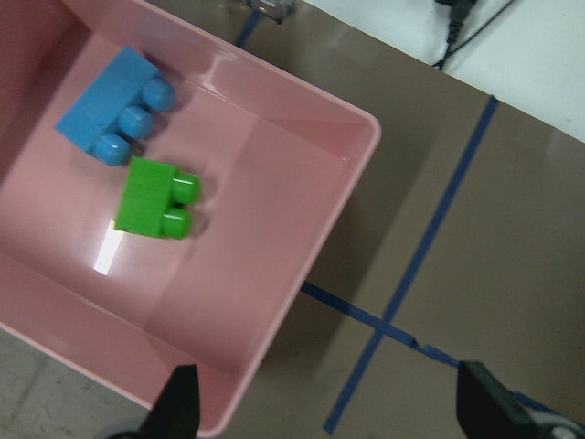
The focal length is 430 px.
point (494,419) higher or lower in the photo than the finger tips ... Lower.
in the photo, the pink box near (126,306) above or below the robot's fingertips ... Above.
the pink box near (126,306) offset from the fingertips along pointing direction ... 0.213 meters.
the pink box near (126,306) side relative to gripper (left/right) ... Left.
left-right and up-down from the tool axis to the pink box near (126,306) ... 0.161 meters to the left, 0.044 meters down.
